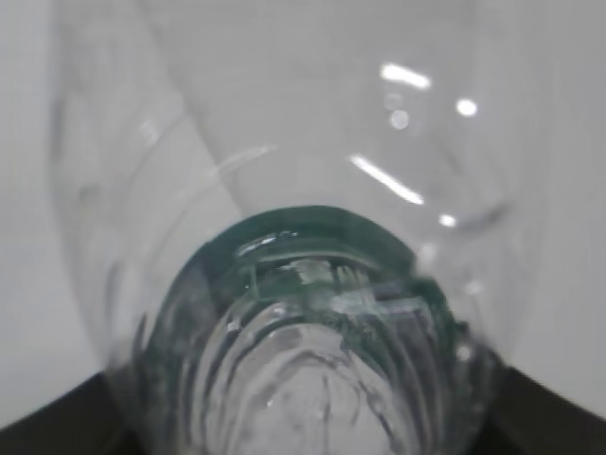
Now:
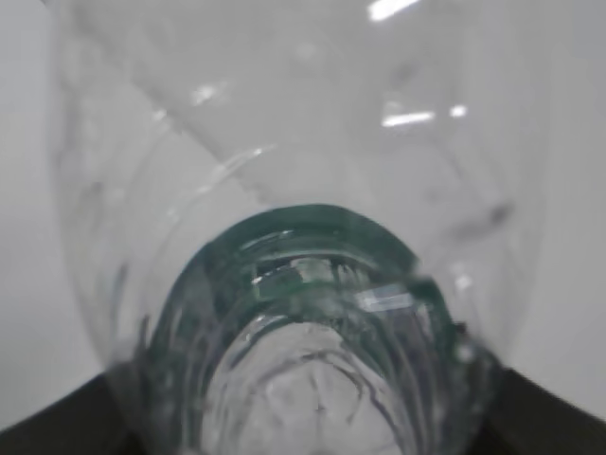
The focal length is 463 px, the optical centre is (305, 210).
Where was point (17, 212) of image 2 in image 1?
[9, 144]
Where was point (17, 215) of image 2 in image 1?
[8, 147]
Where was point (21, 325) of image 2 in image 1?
out of view
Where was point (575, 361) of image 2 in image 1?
out of view
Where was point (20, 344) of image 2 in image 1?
out of view
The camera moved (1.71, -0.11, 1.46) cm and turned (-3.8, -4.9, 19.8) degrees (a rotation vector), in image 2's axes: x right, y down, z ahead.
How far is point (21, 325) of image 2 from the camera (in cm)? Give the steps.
Same point in image 1: out of view, so can't triangulate
Depth: about 30.0 cm
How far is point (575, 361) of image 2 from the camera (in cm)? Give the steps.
Same point in image 1: out of view, so can't triangulate
Depth: about 45.2 cm
